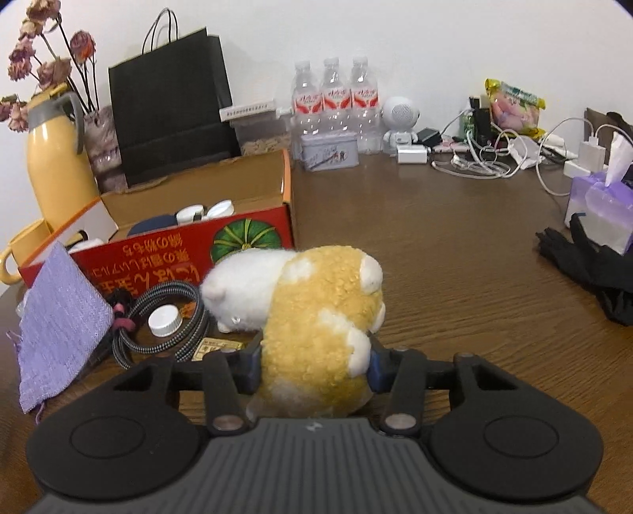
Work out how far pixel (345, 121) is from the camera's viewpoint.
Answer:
Around 57.4 centimetres
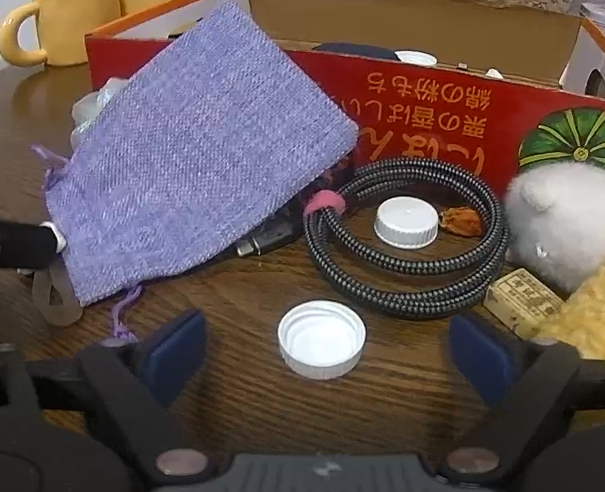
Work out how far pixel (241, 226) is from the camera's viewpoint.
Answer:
Around 20.8 centimetres
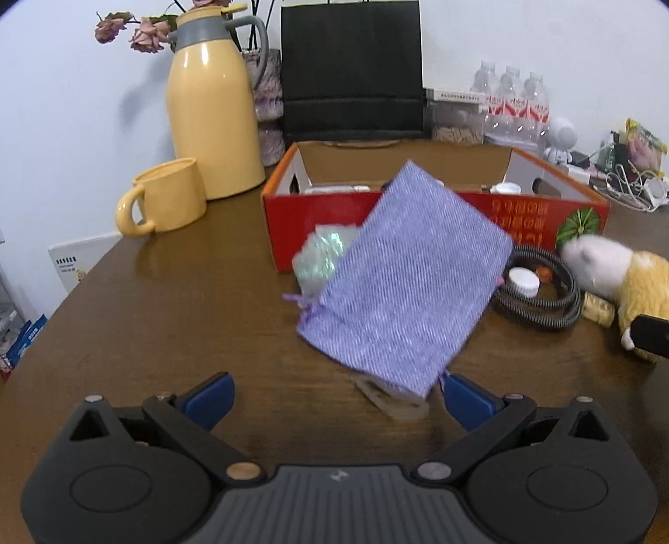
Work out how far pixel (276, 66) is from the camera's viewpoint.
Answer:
Around 51.7 centimetres
